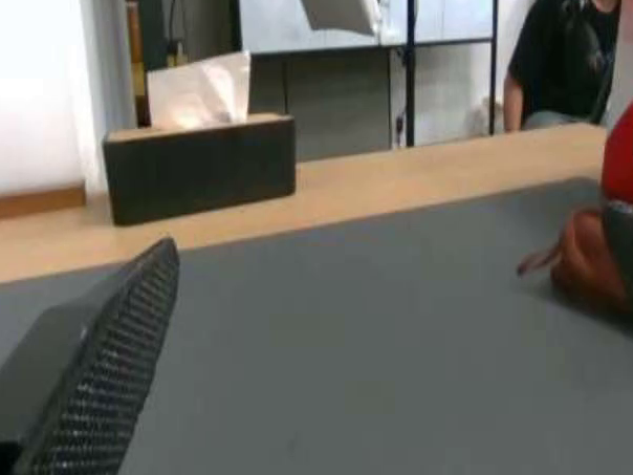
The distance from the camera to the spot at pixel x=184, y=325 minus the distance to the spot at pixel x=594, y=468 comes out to 124 millimetres.
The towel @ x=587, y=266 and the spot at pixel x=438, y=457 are 199 millimetres apart.
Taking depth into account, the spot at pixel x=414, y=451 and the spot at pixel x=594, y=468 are 93 millimetres apart.
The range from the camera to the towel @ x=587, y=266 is 386 millimetres.
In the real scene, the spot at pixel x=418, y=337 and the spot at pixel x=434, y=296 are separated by 54 millimetres, point to point.
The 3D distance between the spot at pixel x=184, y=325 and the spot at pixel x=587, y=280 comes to 305 millimetres.
